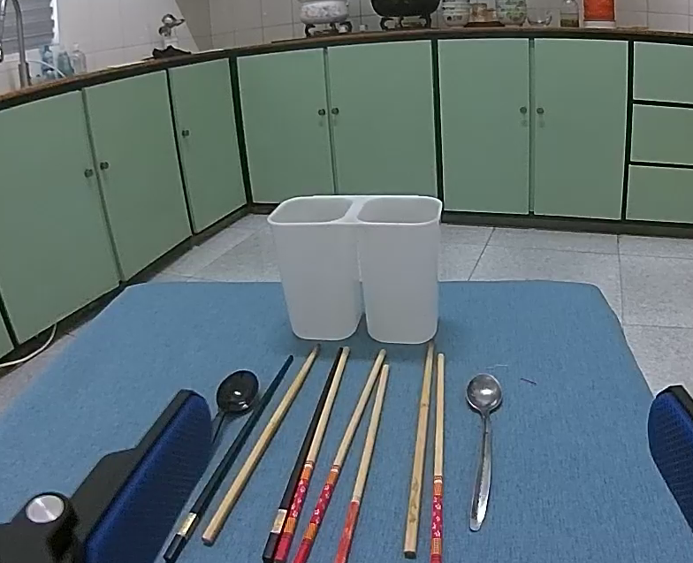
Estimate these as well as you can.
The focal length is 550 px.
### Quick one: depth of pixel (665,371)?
roughly 1132 millimetres

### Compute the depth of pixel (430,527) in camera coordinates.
roughly 309 millimetres

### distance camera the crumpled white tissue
not in view

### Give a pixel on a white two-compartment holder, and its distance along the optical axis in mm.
(356,265), 477 millimetres

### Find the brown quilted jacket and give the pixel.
not visible

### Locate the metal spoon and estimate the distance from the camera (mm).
(482,490), 330 millimetres

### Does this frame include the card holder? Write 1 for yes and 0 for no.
0

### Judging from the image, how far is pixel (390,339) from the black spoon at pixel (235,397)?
roughly 154 millimetres

